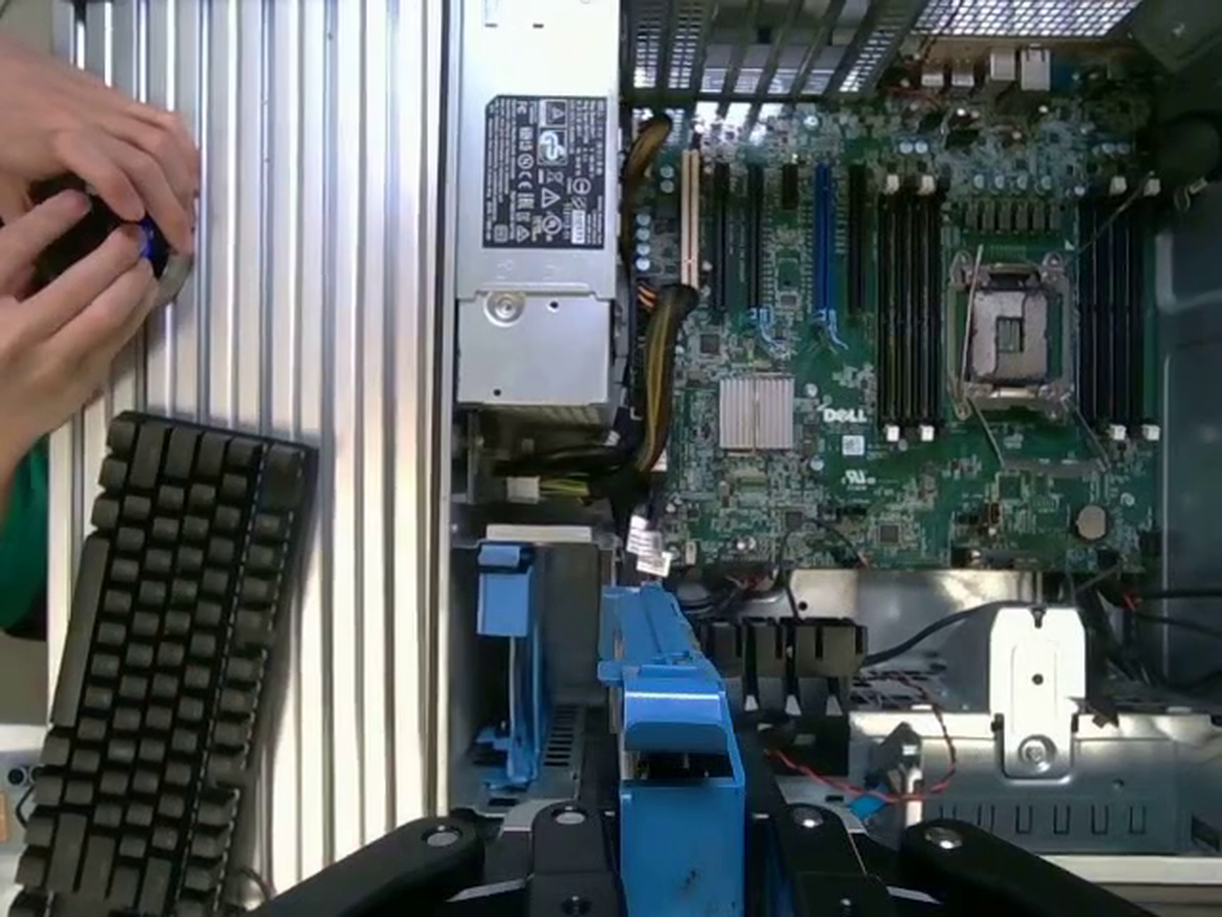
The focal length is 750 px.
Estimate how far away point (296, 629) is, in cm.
47.3
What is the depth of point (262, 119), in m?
0.48
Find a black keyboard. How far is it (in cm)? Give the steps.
Pixel: (161, 671)
Edges: (61, 660), (261, 700)
Apparent size = sqrt((261 - 61)^2 + (700 - 660)^2) = 204 px
Real size ≈ 12.0 cm
Depth = focal length * real size / apparent size = 750 * 12.0 / 204 = 44.1 cm
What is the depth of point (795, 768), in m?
0.37
